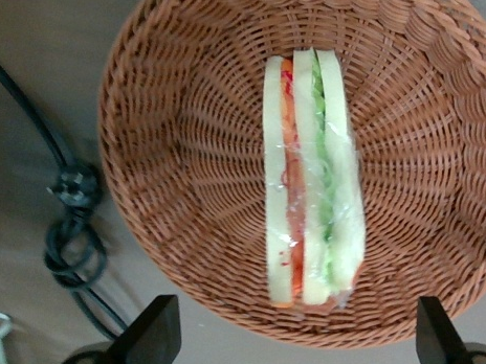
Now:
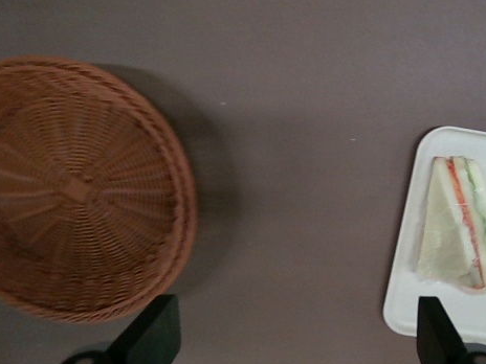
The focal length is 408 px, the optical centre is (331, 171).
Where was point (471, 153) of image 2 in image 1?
out of view
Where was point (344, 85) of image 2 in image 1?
out of view
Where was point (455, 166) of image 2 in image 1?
out of view
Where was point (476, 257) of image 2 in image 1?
out of view
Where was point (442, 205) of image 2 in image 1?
out of view
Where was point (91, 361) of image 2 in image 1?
on the gripper
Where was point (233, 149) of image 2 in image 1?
out of view
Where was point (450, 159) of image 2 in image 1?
out of view
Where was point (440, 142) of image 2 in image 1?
out of view
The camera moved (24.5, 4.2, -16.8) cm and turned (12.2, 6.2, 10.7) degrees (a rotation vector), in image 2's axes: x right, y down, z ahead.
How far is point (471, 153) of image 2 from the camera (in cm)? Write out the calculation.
Match in image 1: out of view, so can't triangulate
Depth ≈ 46.2 cm
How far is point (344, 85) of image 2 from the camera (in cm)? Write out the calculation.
Match in image 1: out of view, so can't triangulate
Depth ≈ 44.7 cm
